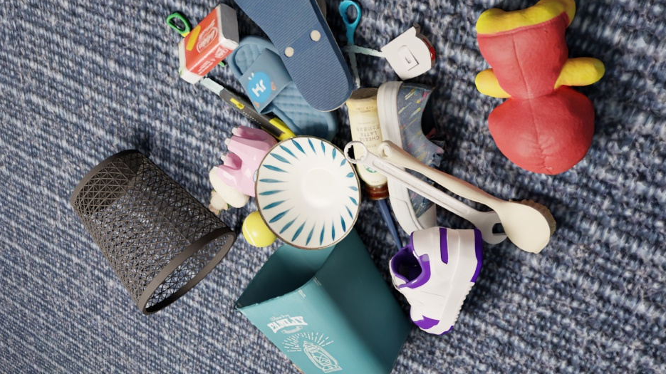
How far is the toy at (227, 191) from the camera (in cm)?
115.8
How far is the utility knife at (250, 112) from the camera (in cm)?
107.2
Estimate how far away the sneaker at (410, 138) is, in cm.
91.4
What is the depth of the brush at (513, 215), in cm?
87.0
